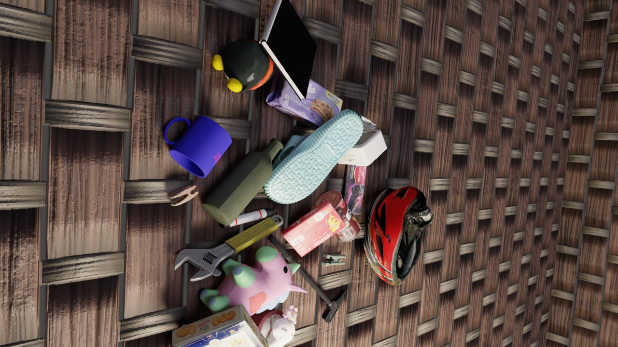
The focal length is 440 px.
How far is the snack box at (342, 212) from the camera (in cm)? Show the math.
Edge pixels: (323, 193), (353, 239)
Actual size ≈ 13.8 cm
Apparent size = √((353 - 323)² + (239 - 193)²) = 55 px
Distance = focal length · actual size / apparent size = 440 · 13.8 / 55 = 110.4 cm
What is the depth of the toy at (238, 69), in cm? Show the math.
Edge pixels: (229, 44), (259, 87)
Actual size ≈ 10.3 cm
Apparent size = √((259 - 229)² + (87 - 44)²) = 52 px
Distance = focal length · actual size / apparent size = 440 · 10.3 / 52 = 87.2 cm
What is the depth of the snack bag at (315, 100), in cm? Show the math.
Edge pixels: (273, 77), (340, 110)
Actual size ≈ 16.9 cm
Apparent size = √((340 - 273)² + (110 - 77)²) = 75 px
Distance = focal length · actual size / apparent size = 440 · 16.9 / 75 = 99.1 cm
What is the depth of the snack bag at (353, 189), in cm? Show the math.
Edge pixels: (357, 166), (352, 213)
Actual size ≈ 12.8 cm
Apparent size = √((357 - 352)² + (213 - 166)²) = 47 px
Distance = focal length · actual size / apparent size = 440 · 12.8 / 47 = 119.8 cm
